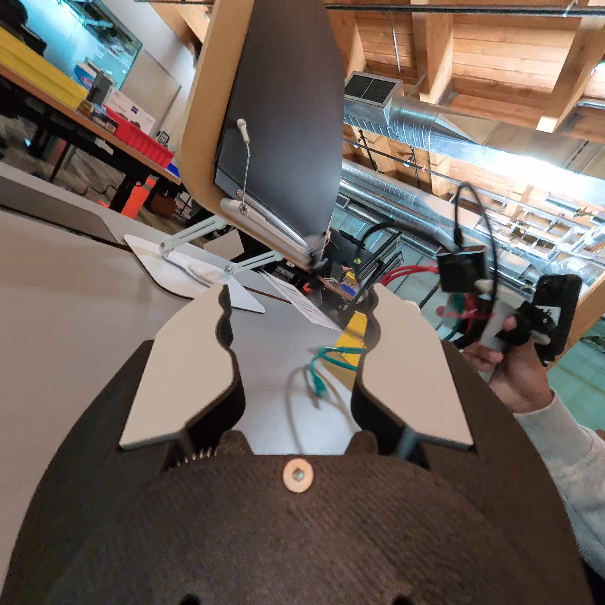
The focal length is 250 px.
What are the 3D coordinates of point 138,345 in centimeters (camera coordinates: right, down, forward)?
(-13.6, 3.6, 21.0)

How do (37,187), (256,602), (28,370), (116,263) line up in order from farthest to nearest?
(37,187) > (116,263) > (28,370) > (256,602)

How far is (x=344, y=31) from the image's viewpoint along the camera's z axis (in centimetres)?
305.8

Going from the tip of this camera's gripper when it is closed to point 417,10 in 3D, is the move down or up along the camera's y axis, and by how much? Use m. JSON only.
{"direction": "up", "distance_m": 2.260}

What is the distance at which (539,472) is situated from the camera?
5.4 cm

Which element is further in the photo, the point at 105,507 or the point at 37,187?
the point at 37,187

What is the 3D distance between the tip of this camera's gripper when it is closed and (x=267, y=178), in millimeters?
252

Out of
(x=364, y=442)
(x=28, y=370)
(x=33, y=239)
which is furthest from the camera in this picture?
(x=33, y=239)

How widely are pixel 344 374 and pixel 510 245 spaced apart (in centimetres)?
490.3

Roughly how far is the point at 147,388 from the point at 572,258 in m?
4.722

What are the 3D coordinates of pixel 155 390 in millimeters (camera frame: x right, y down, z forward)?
(-41, 25, 71)

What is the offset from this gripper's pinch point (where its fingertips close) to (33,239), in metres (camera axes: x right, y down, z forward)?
(-0.259, -0.052, 0.101)

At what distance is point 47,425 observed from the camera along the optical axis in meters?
0.125

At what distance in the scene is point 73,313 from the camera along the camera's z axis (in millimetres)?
197

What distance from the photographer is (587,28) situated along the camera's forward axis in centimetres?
164.0

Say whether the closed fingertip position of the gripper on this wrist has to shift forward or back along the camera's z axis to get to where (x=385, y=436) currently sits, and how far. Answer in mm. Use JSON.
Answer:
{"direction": "back", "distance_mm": 76}

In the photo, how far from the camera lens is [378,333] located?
92mm

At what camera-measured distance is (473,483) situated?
0.171ft

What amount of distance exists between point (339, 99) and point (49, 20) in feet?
24.750

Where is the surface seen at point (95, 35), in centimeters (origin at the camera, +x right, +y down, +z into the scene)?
(-399.7, -515.3, 490.4)

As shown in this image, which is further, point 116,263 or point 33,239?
point 116,263

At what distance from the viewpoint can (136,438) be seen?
0.197 ft

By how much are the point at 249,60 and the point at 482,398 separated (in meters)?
0.387

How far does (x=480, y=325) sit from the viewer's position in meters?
0.321

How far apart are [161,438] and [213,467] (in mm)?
18

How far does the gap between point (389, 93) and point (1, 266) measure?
355.8 cm

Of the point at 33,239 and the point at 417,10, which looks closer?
the point at 33,239
